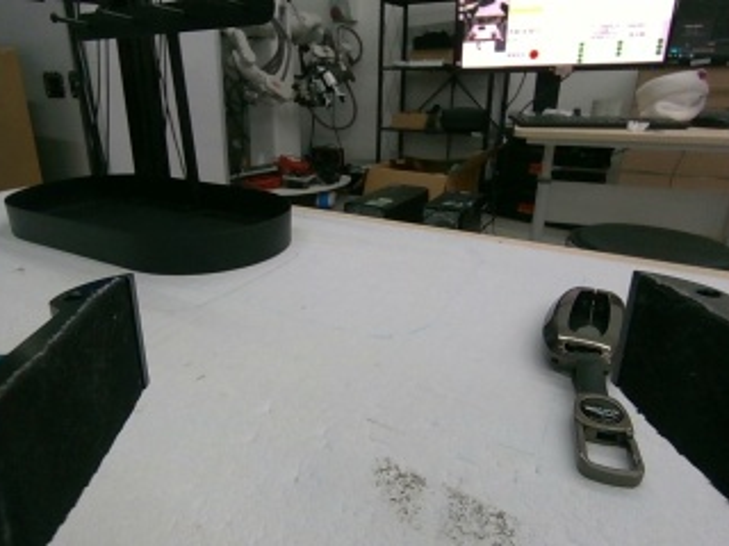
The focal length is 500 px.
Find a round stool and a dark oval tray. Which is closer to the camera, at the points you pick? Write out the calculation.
Round stool: at (645, 242), depth: about 101.9 cm
Dark oval tray: at (119, 235), depth: about 35.8 cm
Depths: 35.8 < 101.9
Closer: dark oval tray
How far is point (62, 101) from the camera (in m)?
2.248
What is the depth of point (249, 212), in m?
0.481
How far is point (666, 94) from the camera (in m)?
1.440
